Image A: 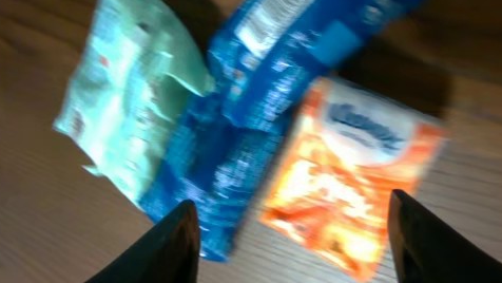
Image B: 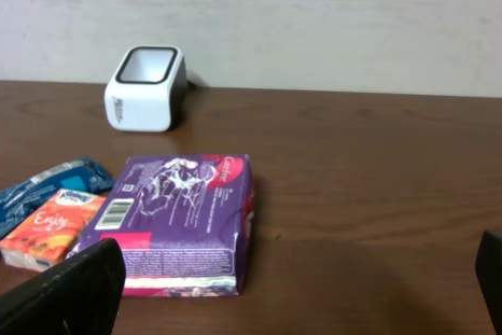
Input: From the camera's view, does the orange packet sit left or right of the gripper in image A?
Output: right
